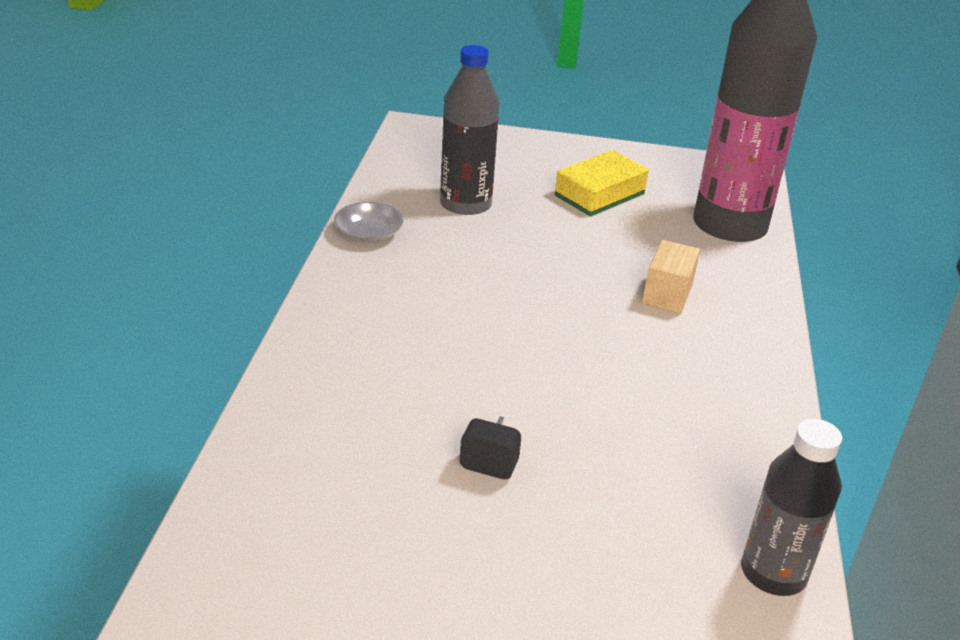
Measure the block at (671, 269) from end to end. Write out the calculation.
Real span: about 7.0 cm
Opposite edges: (662, 308), (678, 244)
Span in pixels = sqrt((678 - 662)^2 + (308 - 244)^2) = 66 px
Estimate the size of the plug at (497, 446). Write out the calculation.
Real span: about 4.8 cm
Opposite edges: (462, 437), (519, 452)
Span in pixels = sqrt((519 - 462)^2 + (452 - 437)^2) = 59 px
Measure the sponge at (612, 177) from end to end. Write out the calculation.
Real span: about 10.7 cm
Opposite edges: (561, 198), (642, 166)
Span in pixels = sqrt((642 - 561)^2 + (198 - 166)^2) = 87 px
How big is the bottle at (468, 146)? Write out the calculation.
Real span: about 19.2 cm
Opposite edges: (464, 214), (475, 45)
Span in pixels = sqrt((475 - 464)^2 + (214 - 45)^2) = 169 px
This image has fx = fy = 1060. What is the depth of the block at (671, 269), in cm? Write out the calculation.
Distance from the camera = focal length * real span / span in pixels = 1060 * 7.0 / 66 = 112.4 cm
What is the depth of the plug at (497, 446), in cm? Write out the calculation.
Distance from the camera = focal length * real span / span in pixels = 1060 * 4.8 / 59 = 86.2 cm
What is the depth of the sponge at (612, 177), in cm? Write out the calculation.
Distance from the camera = focal length * real span / span in pixels = 1060 * 10.7 / 87 = 130.4 cm
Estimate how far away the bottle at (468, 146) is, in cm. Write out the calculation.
Distance from the camera = focal length * real span / span in pixels = 1060 * 19.2 / 169 = 120.4 cm
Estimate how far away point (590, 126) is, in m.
3.27
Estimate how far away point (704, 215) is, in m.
1.22
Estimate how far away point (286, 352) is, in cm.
100.3
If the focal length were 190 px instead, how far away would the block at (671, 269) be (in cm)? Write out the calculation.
Distance from the camera = focal length * real span / span in pixels = 190 * 7.0 / 66 = 20.2 cm
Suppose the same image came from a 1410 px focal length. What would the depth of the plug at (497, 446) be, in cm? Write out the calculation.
Distance from the camera = focal length * real span / span in pixels = 1410 * 4.8 / 59 = 114.7 cm
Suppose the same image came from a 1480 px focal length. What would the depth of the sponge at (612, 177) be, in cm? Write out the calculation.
Distance from the camera = focal length * real span / span in pixels = 1480 * 10.7 / 87 = 182.0 cm
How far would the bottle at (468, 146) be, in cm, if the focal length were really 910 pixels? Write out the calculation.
Distance from the camera = focal length * real span / span in pixels = 910 * 19.2 / 169 = 103.4 cm
